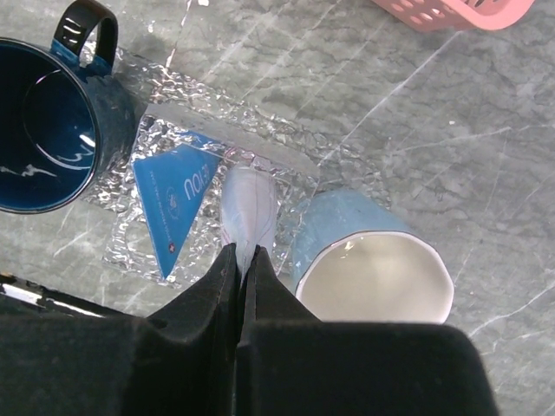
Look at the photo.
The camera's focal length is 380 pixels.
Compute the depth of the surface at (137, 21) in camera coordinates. About 10.0 inches
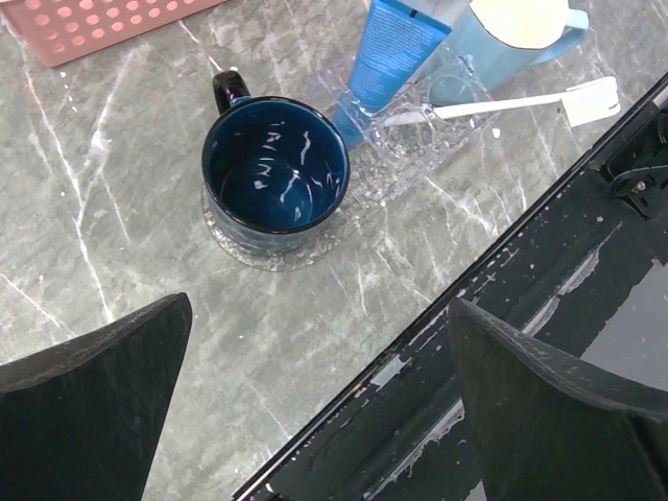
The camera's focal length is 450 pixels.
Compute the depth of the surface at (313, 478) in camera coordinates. About 12.8 inches
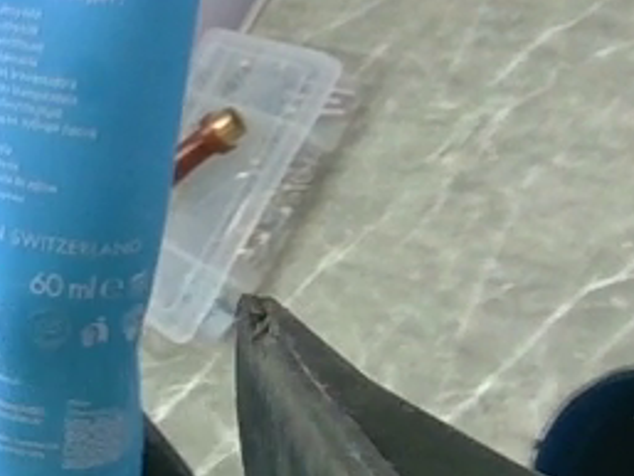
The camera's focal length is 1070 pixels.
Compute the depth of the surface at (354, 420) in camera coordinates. About 3.9 inches
